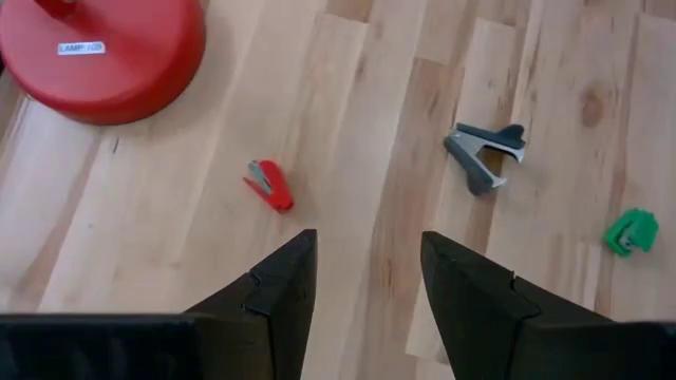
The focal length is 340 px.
Packing a shelf left to right in the order shown in the photo, does the grey staple remover go in after or before the small red stapler at pixel [268, 186]? After.
Trimming a strip off just one side edge, which side, right or left, would you crop to cut out the small red stapler at pixel [268, 186] but keep the grey staple remover? Left.
With a dark bar growing down from the image's top, would the green stapler at pixel [631, 230] stay uncovered longer than the grey staple remover? Yes.
